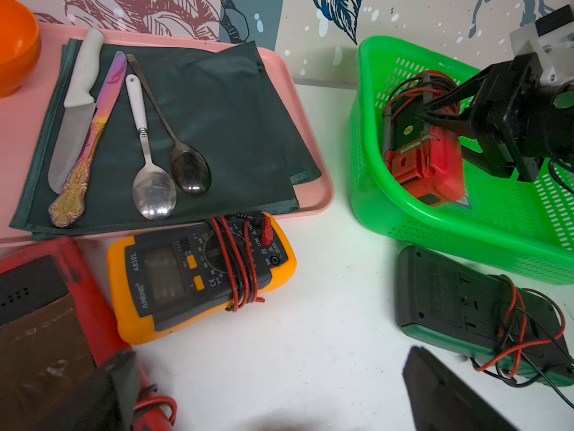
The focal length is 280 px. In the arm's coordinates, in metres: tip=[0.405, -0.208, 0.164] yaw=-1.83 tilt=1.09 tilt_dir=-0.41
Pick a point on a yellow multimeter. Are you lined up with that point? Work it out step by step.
Yellow multimeter: at (199, 274)
Where the gripper would land, going straight down: (218, 386)
Error right in the image ≈ -0.026 m
Error up in the image ≈ 0.063 m
Image right, in the arm's axes = (cos(yaw), sin(yaw)) = (cos(-1.83), sin(-1.83)) = (-0.256, -0.967)
Image up, in the arm's axes = (-sin(yaw), cos(yaw)) = (0.967, -0.256)
Move = error right × image right + error up × image up = -0.026 × (-0.256, -0.967) + 0.063 × (0.967, -0.256) = (0.068, 0.009) m
New position = tip + move = (0.405, -0.208) + (0.068, 0.009) = (0.473, -0.199) m
Distance to move = √(0.068² + 0.009²) = 0.069 m
Lined up (within 0.02 m)? 0.069 ≥ 0.02, so no
